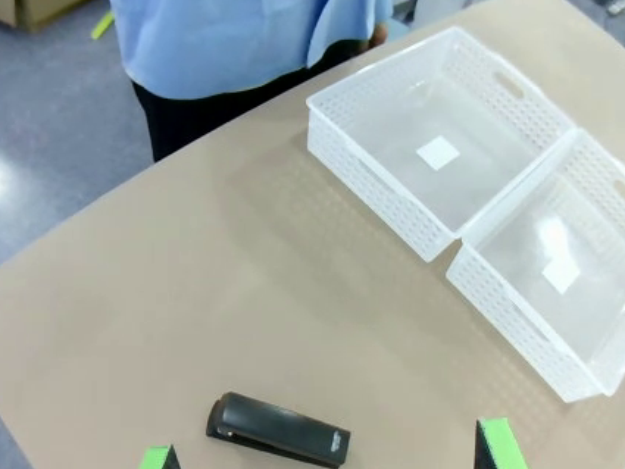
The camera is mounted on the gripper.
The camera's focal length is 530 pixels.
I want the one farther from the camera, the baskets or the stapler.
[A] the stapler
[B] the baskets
[B] the baskets
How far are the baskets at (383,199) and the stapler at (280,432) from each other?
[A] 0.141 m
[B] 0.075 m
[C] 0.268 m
[C] 0.268 m
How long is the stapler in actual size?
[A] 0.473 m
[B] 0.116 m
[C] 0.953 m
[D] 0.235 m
[B] 0.116 m
